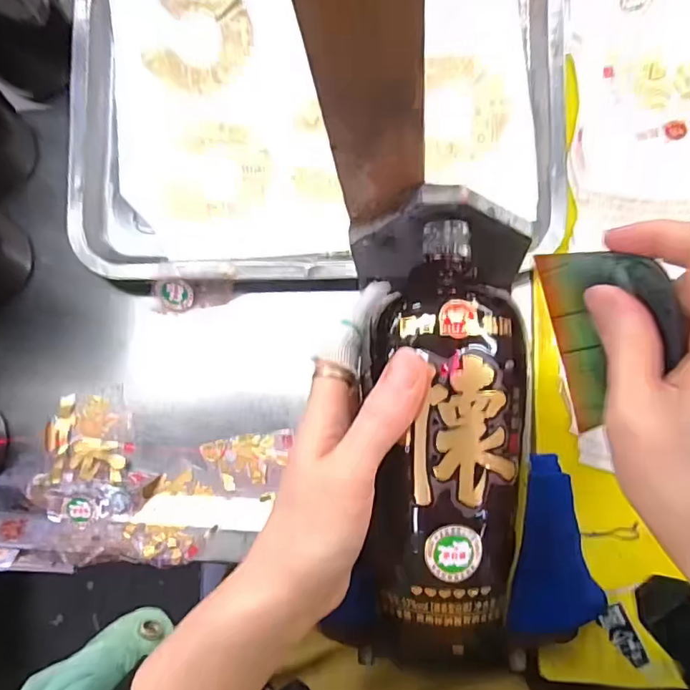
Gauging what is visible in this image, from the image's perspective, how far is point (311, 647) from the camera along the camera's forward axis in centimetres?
36.4

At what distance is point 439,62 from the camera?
0.42m

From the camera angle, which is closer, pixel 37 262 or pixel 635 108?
pixel 635 108

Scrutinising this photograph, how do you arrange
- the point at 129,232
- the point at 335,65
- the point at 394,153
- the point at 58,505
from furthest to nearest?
the point at 129,232, the point at 58,505, the point at 394,153, the point at 335,65

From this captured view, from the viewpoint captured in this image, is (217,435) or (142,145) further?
(142,145)

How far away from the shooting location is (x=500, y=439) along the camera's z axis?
0.23 m

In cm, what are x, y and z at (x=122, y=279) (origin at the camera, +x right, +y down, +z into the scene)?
(-15.6, -4.2, 40.0)

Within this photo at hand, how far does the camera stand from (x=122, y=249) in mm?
413

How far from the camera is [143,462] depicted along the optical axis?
1.252ft

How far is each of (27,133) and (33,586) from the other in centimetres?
97.0

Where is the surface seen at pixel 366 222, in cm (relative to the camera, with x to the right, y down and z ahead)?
(1.3, -6.1, 28.7)

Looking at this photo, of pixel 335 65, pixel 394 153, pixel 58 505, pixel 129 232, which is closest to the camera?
pixel 335 65

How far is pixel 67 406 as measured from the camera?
0.40 m

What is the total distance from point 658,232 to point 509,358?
7.6cm

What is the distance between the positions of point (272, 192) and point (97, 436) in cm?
21.8

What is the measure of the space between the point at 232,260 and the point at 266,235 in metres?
0.03

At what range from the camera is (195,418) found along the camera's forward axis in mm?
382

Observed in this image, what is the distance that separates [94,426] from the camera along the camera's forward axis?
393 millimetres

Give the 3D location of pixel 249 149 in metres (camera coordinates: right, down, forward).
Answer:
(-0.068, -0.139, 0.422)

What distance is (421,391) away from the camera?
227mm

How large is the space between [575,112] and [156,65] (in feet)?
1.02

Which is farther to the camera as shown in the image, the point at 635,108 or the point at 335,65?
the point at 635,108

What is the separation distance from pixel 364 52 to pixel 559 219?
0.22 meters
